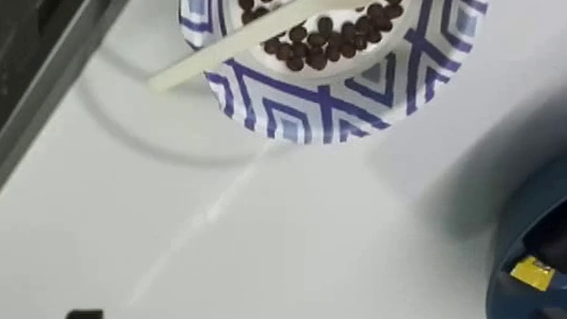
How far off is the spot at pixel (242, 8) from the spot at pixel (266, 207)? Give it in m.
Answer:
Approximately 0.134 metres.
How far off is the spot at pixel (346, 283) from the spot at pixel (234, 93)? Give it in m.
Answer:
Approximately 0.189 metres.
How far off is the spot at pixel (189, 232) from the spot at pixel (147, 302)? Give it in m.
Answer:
Approximately 0.067 metres.
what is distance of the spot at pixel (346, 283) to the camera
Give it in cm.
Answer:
The spot at pixel (346, 283) sits about 54.6 centimetres away.
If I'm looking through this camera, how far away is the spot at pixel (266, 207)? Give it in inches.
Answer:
Its depth is about 19.7 inches.
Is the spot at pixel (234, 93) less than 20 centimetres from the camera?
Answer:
no
